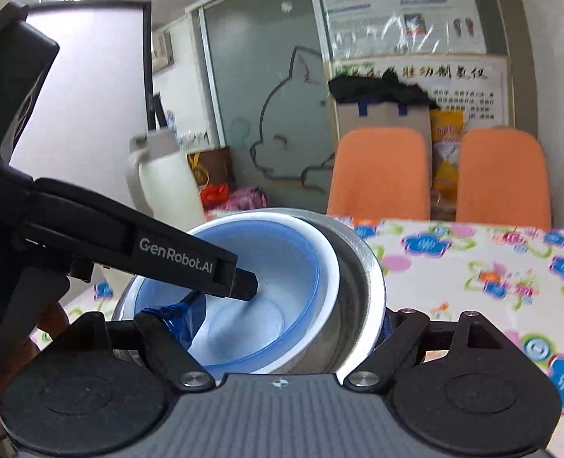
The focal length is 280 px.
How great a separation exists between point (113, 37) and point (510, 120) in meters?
1.614

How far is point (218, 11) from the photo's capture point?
1.440 metres

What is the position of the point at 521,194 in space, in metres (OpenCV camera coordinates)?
(0.815, -0.114, 0.729)

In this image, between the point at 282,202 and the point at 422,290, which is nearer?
the point at 422,290

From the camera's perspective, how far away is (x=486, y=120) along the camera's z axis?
1.062 meters

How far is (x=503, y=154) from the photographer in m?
0.749

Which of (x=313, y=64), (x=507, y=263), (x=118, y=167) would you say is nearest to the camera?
(x=507, y=263)

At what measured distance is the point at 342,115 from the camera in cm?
123.1

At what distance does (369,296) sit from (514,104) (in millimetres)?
1498

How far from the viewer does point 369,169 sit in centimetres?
97.3

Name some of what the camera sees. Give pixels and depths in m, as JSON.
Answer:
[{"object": "steel bowl", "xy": [359, 281], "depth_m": 0.118}, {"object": "blue bowl", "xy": [265, 265], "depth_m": 0.167}]

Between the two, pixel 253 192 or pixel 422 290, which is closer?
pixel 422 290

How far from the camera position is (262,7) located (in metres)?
1.320

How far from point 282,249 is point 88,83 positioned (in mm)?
716

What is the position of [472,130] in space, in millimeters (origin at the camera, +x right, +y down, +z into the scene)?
(655, -335, 794)

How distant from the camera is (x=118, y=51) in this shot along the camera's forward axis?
0.567 m

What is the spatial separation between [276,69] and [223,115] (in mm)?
498

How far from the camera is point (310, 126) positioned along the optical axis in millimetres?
1557
